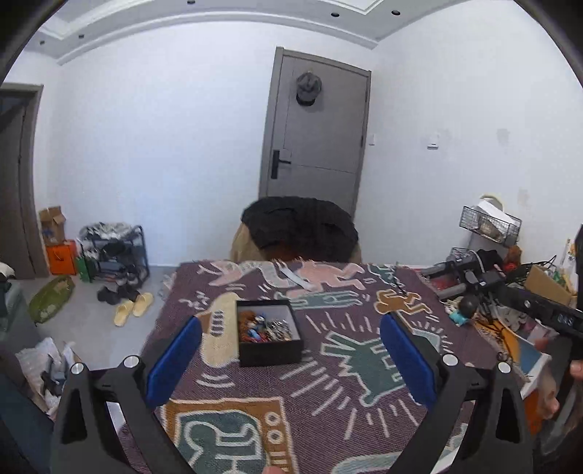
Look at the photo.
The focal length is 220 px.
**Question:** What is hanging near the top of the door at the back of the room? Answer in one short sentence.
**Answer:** It is a dark cap.

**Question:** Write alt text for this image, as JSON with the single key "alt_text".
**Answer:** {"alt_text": "Wrist-camera view of a table with a patterned cloth and an open dark box, in a white-walled room with a grey door."}

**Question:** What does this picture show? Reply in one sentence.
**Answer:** A room with white walls and a grey door, where a table with a patterned cloth holds an open dark box of small items, with two black and blue gripper fingers in the foreground.

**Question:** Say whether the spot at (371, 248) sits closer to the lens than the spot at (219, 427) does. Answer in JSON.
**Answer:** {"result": false}

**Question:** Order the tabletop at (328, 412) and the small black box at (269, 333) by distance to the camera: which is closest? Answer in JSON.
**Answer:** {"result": "tabletop"}

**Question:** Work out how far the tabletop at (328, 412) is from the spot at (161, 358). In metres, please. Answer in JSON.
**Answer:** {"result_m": 0.293}

